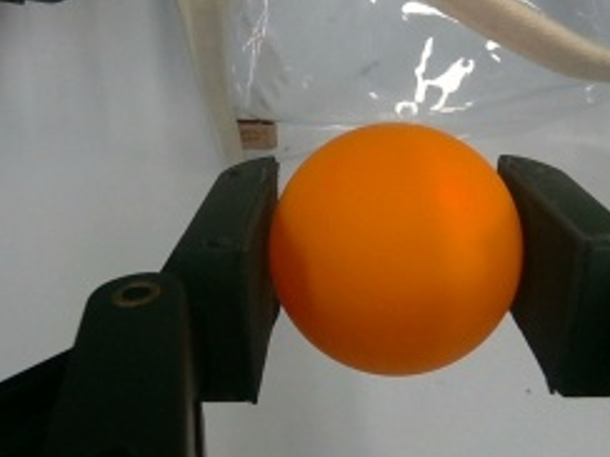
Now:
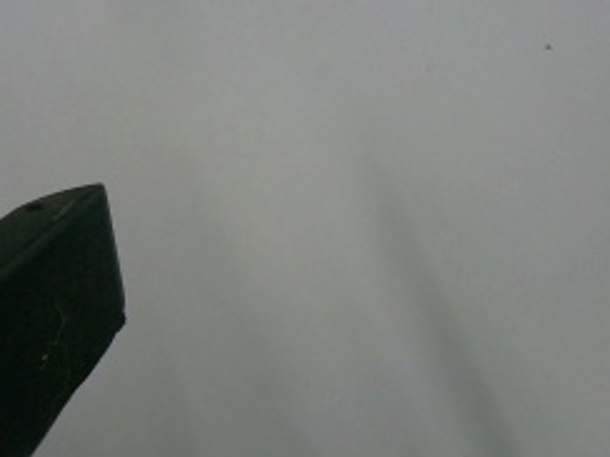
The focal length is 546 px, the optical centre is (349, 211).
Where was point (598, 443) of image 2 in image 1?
out of view
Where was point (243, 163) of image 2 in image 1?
[288, 418]
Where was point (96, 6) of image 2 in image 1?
hidden
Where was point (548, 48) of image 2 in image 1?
[526, 388]
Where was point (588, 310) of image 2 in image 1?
out of view
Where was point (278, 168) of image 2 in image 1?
[311, 428]
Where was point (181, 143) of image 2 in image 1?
hidden
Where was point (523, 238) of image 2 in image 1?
out of view
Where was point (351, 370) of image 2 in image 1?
out of view
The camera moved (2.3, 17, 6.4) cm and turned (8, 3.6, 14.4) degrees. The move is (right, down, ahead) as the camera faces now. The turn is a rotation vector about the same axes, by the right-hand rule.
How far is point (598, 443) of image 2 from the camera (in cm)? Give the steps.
Same point in image 1: out of view, so can't triangulate
Depth by eye ≈ 17.4 cm
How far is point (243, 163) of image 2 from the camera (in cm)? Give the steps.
Same point in image 1: (288, 418)
Lens distortion: small
Without the rotation = (288, 418) rotated by (-8, -3.6, -14.4) degrees = (316, 526)
Parallax in y = 526 - 163 = 363 px
Pixels from centre = 526 - 211 = 315 px
Depth = (focal length · move down - pixels from centre · move ahead) / parallax = (546 · 17 - 315 · 6.4) / 363 = (9282 - 2016) / 363 = 7266 / 363 = 20.0 cm
